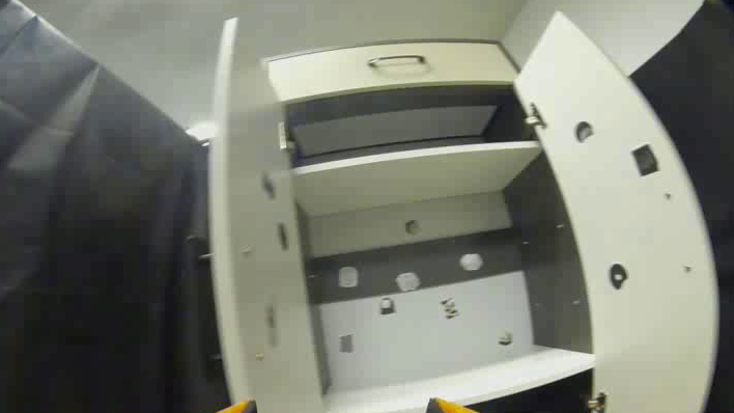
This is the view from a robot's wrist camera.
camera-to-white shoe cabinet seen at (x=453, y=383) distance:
472 mm
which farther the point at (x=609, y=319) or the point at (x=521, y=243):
the point at (x=521, y=243)
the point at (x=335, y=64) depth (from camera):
612 mm
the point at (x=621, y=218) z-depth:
345 mm
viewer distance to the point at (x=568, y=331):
476 mm
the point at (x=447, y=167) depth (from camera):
599 mm
